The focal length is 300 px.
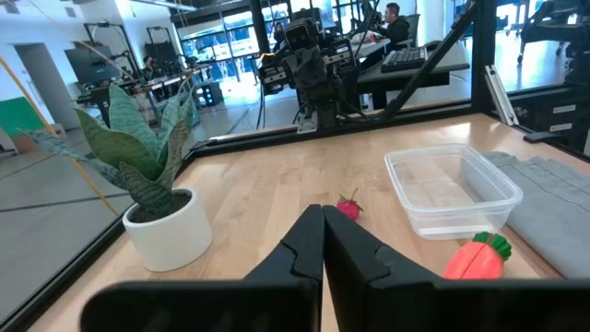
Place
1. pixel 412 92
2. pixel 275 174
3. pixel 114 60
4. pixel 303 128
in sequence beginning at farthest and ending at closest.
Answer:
pixel 114 60, pixel 303 128, pixel 412 92, pixel 275 174

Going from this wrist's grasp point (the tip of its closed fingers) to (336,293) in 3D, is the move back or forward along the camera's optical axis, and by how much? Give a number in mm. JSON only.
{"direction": "back", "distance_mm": 25}

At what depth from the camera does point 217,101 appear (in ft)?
14.83

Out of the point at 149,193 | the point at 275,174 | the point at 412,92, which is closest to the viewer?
the point at 149,193

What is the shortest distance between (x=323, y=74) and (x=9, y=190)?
481.6cm

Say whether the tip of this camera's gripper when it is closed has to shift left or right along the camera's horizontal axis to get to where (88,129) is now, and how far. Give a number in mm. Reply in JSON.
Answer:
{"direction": "left", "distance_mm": 210}

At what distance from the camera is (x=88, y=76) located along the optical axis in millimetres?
4041

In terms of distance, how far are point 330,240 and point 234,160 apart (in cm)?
65.8

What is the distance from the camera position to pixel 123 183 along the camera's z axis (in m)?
0.34

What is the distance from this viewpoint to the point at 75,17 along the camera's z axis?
4218mm

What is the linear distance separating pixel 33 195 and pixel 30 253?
1.63 m

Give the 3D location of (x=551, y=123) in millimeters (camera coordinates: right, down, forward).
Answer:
(590, -106, 684)

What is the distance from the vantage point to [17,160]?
14.827ft

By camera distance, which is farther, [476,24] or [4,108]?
[4,108]

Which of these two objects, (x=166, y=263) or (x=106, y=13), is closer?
(x=166, y=263)

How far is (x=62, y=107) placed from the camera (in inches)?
176.27

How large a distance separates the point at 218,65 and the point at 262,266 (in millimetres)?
4818

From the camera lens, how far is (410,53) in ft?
3.72

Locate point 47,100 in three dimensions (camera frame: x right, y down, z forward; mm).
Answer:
(-3735, -1016, 4410)

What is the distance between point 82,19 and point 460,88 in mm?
5259

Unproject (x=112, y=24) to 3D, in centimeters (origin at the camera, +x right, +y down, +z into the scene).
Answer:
(-265.3, -206.8, 422.4)

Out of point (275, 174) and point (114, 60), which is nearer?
point (275, 174)

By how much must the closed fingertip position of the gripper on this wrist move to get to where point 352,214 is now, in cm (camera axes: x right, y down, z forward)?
(6.3, 4.1, 28.5)

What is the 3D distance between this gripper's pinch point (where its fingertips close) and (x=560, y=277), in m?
0.28

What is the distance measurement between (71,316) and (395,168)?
1.522ft

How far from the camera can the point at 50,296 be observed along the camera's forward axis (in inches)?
14.45

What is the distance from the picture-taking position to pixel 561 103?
2.191ft
